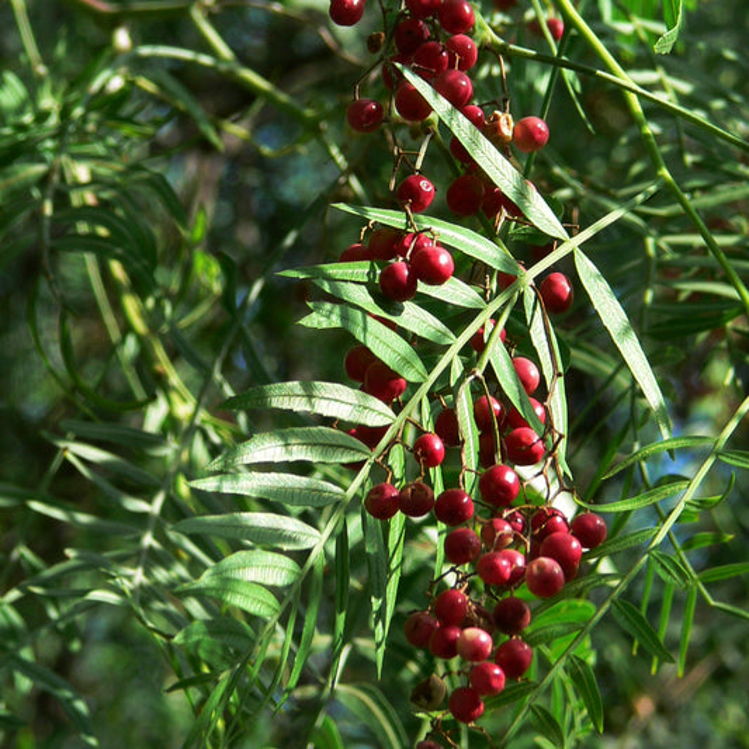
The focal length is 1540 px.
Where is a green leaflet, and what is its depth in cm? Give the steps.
Position in the image: (316, 401)
Opposite edges: (225, 401), (391, 411)
Apparent size = √((391 - 225)² + (411 - 401)²) = 166 px
Actual size ≈ 2.5 cm
Depth = focal length × actual size / apparent size = 1540 × 2.5 / 166 = 23.2 cm
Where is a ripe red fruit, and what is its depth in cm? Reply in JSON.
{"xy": [562, 551], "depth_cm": 23.4}
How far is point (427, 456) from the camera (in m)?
0.23
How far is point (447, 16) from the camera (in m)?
0.25
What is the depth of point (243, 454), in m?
0.23
